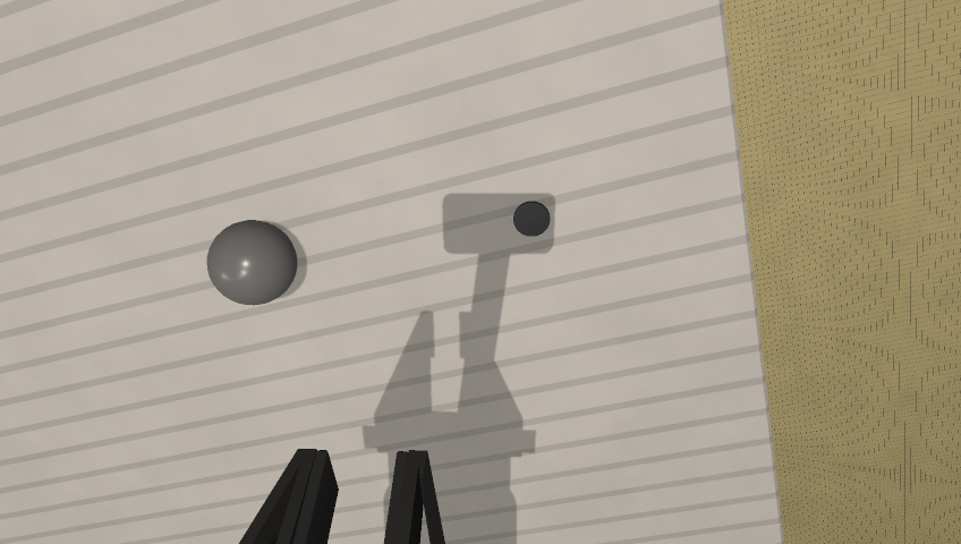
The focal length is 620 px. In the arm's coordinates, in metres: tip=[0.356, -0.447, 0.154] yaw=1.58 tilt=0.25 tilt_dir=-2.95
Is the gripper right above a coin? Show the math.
Coin: pixel (532, 219)
Going straight down, the gripper lands at: (464, 168)
Offset right in the picture ≈ 0.034 m
Offset up in the picture ≈ -0.025 m
Picture right, in the arm's axes = (cos(yaw), sin(yaw)) = (cos(1.58), sin(1.58)) = (-0.009, 1.000)
Picture up, in the arm's axes = (-sin(yaw), cos(yaw)) = (-1.000, -0.009)
Move = offset right × picture right + offset up × picture up = 0.034 × (-0.009, 1.000) + (-0.025) × (-1.000, -0.009) = (0.025, 0.034) m
Goal = tip + move = (0.356, -0.447) + (0.025, 0.034) = (0.381, -0.413) m
Length of the move = √(0.025² + 0.034²) = 0.042 m
Lined up (within 0.02 m)? 0.042 ≥ 0.02, so no
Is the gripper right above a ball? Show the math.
Ball: pixel (252, 262)
Going straight down, the gripper lands at: (464, 168)
Offset right in the picture ≈ -0.097 m
Offset up in the picture ≈ -0.036 m
Picture right, in the arm's axes = (cos(yaw), sin(yaw)) = (cos(1.58), sin(1.58)) = (-0.009, 1.000)
Picture up, in the arm's axes = (-sin(yaw), cos(yaw)) = (-1.000, -0.009)
Move = offset right × picture right + offset up × picture up = -0.097 × (-0.009, 1.000) + (-0.036) × (-1.000, -0.009) = (0.037, -0.097) m
Goal = tip + move = (0.356, -0.447) + (0.037, -0.097) = (0.393, -0.544) m
Length of the move = √(0.037² + (-0.097)²) = 0.104 m
Lined up (within 0.02 m)? 0.104 ≥ 0.02, so no
